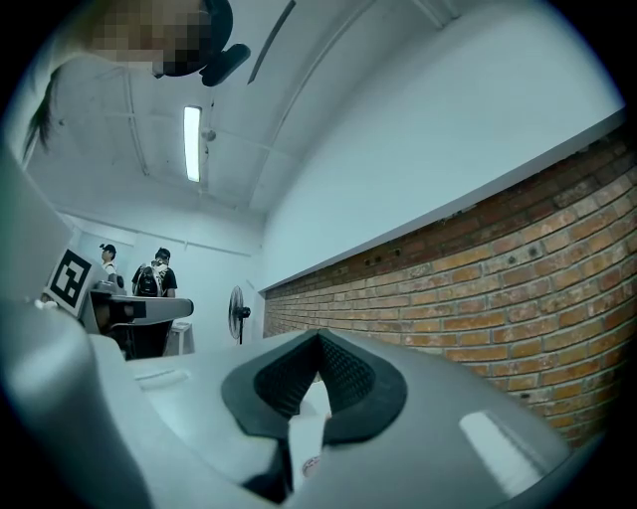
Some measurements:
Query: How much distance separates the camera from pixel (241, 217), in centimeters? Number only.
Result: 338.3
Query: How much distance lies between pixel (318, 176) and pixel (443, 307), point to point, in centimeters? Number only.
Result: 145.6
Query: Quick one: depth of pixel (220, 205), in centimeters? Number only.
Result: 314.6
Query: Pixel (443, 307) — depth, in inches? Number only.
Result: 19.1
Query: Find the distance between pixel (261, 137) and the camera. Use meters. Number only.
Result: 1.888
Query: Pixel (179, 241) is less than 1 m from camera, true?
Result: no
